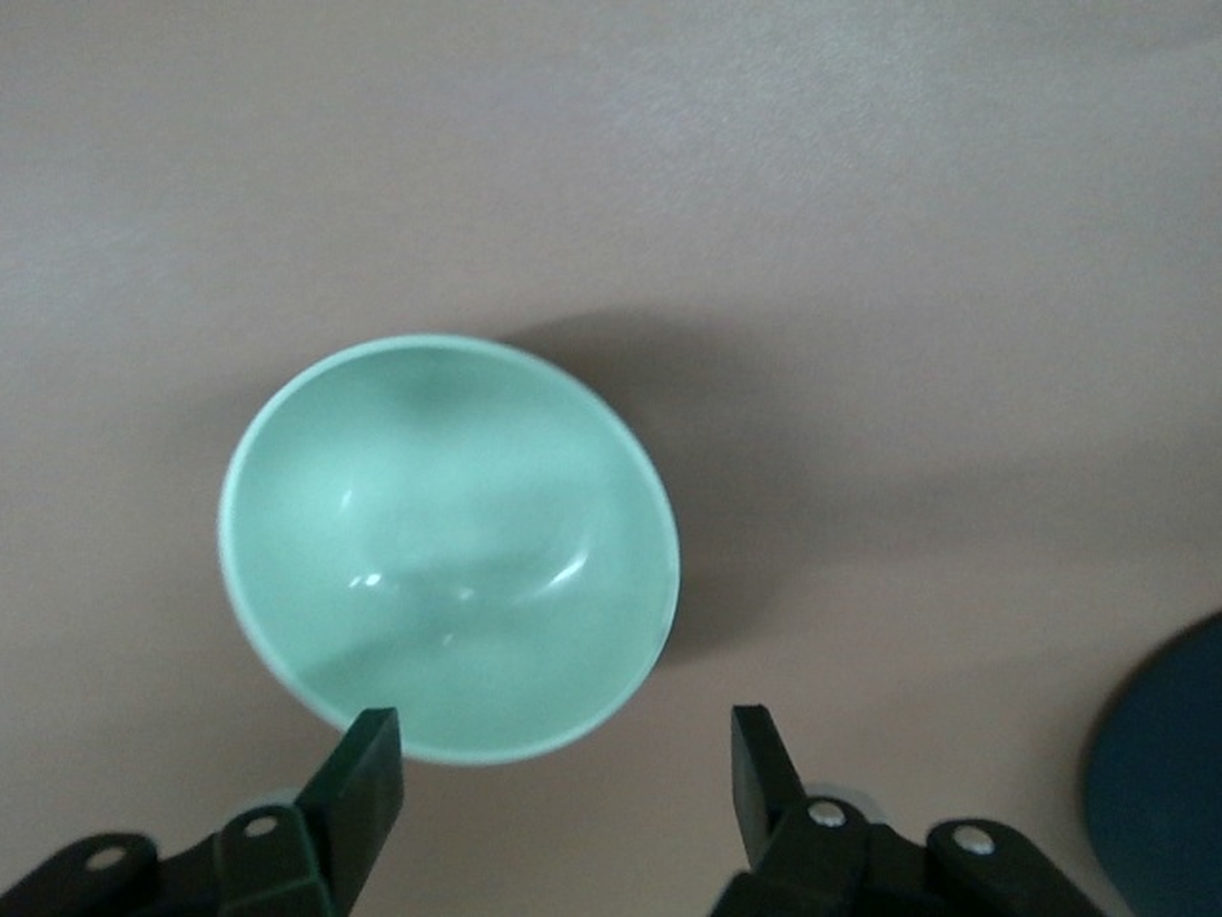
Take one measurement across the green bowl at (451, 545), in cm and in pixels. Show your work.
True size ≈ 13.8 cm
Edges: (232, 462), (667, 633)
Size in the image = sqrt((667 - 232)^2 + (633 - 462)^2) = 467 px
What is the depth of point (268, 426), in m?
0.212
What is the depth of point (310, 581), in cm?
25.0
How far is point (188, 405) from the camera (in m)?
0.258
